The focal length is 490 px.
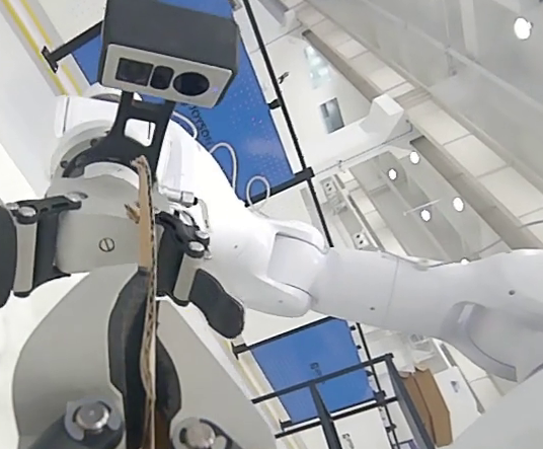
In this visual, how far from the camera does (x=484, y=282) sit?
23.40 inches

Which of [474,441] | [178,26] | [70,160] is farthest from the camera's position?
[474,441]

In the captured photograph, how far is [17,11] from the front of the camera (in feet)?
8.495

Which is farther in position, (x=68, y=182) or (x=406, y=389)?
(x=406, y=389)

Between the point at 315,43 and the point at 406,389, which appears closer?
the point at 406,389

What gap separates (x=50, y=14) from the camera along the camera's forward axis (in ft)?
8.793

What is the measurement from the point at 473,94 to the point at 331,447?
15.426 ft

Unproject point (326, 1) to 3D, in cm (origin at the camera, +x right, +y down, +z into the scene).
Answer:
(65.2, -279.5, 693.0)

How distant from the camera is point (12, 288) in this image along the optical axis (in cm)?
22.8

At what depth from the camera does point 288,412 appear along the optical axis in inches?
147.25

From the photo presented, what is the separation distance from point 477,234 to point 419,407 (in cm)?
440.1

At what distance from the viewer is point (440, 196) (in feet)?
20.500

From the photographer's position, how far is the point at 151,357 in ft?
0.349

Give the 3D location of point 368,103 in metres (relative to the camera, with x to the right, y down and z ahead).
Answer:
(1.129, -1.433, 6.610)

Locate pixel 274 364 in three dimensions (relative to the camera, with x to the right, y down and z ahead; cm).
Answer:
(3.8, 114.3, 400.4)

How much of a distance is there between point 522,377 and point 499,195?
5416mm

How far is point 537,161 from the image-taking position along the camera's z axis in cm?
539.0

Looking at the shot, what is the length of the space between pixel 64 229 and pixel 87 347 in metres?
0.165

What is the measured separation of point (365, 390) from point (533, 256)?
3.295 metres

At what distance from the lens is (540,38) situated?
16.136 feet

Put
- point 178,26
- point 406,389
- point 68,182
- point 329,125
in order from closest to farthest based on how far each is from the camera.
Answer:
point 178,26, point 68,182, point 406,389, point 329,125

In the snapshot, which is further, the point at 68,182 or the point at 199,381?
the point at 68,182

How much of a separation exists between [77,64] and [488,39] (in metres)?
4.138
